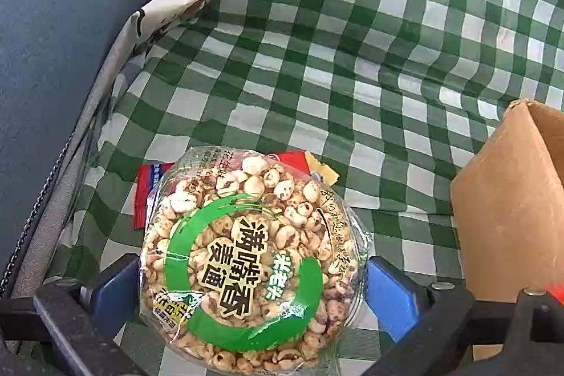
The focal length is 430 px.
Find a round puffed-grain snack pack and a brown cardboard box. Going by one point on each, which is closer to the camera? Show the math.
Round puffed-grain snack pack: at (254, 254), depth ≈ 13.1 cm
Brown cardboard box: at (554, 202), depth ≈ 24.3 cm
Comparison: 13.1 < 24.3
Answer: round puffed-grain snack pack
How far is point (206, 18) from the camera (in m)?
0.513
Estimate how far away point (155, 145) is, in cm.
36.5
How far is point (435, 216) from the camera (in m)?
0.383
